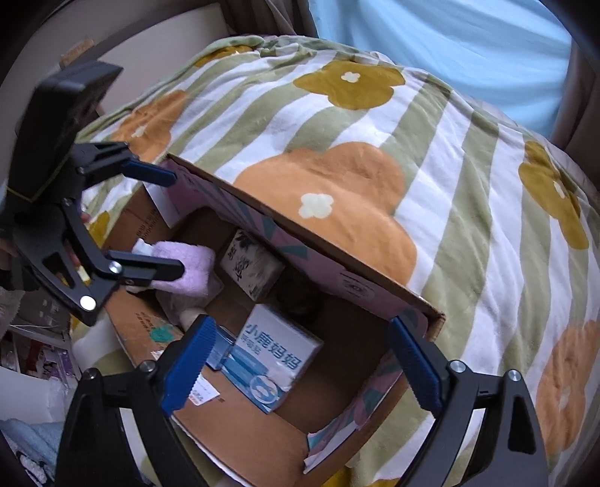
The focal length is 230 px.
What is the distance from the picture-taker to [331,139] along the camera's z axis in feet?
1.097

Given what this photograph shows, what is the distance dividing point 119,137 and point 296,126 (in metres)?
0.485

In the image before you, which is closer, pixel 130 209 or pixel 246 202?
pixel 246 202

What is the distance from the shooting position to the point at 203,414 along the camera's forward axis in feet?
0.444

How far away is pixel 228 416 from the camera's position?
0.148 meters

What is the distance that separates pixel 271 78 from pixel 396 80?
31.8cm

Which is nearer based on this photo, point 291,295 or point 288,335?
point 288,335

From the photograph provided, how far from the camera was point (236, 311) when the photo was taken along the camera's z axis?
24.2 centimetres

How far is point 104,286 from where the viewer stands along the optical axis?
87 millimetres

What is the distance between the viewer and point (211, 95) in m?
0.424

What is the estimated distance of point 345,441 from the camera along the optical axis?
0.351 feet

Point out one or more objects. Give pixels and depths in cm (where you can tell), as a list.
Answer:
- towel (188, 269)
- tissue pack (249, 268): 23.6 cm
- carton (276, 359): 18.0 cm

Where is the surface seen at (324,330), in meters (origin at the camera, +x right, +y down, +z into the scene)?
(0.024, 0.071, 0.213)

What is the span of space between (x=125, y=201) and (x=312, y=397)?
47.4 cm

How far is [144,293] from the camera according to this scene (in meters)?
0.244

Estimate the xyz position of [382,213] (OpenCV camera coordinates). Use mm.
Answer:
(104, -55, 276)

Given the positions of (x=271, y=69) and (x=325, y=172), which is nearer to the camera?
(x=325, y=172)

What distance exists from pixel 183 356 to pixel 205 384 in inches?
4.87
